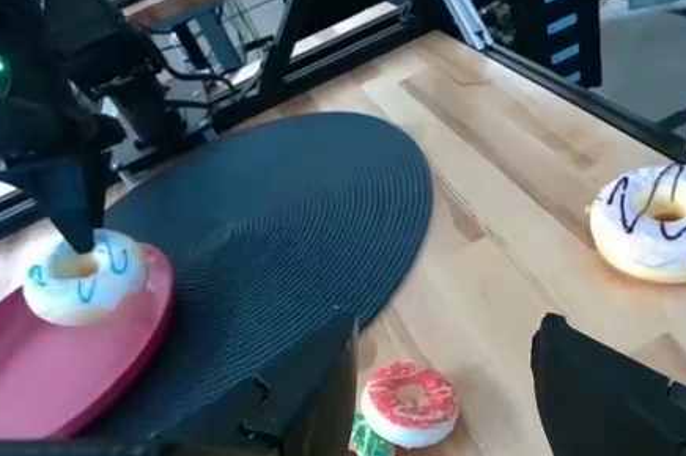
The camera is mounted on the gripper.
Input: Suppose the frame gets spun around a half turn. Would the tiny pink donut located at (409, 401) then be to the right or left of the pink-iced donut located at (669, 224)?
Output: right
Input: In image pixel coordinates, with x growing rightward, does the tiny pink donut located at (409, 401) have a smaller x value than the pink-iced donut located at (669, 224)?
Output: yes
